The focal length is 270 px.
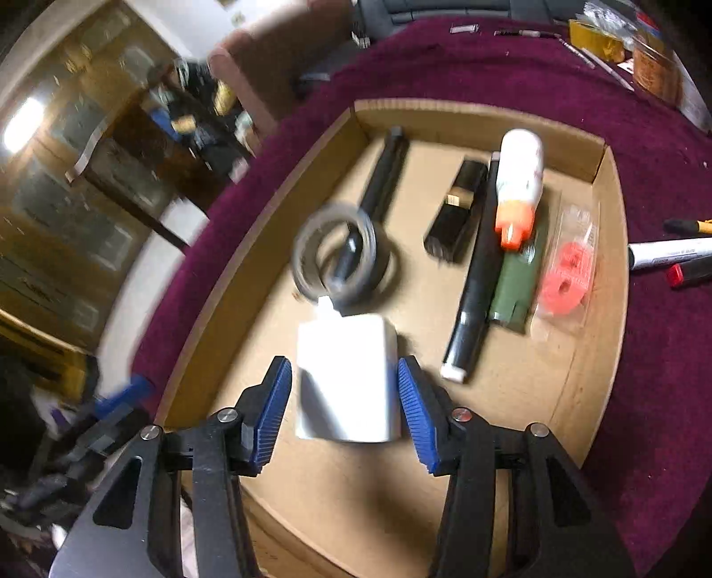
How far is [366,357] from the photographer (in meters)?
0.109

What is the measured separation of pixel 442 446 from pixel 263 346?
0.130 meters

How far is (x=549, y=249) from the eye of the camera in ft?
0.358

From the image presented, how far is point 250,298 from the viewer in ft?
0.566

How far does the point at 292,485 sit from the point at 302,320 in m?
0.099

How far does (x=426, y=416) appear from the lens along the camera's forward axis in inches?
2.94

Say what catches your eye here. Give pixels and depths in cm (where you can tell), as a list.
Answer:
- white charger [345, 378]: 11.0 cm
- grey tape roll [343, 254]: 15.1 cm
- bag [568, 271]: 10.1 cm
- orange cap [515, 218]: 10.4 cm
- shallow cardboard box [596, 356]

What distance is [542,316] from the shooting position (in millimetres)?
106

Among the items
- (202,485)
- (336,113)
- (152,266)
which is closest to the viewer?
(202,485)

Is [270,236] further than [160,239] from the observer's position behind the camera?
No

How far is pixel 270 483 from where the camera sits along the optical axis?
0.128m

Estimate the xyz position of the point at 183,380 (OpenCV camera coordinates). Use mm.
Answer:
(-102, 57, 149)

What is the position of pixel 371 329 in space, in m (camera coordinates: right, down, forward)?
(0.012, 0.016, 0.112)

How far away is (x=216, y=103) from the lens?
120.8cm

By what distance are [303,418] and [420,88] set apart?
30.9cm

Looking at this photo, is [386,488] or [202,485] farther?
[386,488]

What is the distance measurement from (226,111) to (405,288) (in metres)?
1.688

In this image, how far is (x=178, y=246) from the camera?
720 millimetres
